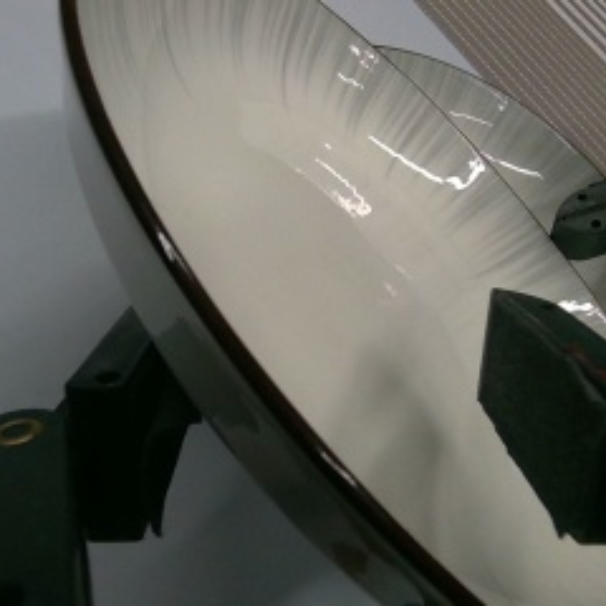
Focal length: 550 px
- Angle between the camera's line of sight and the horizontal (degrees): 51
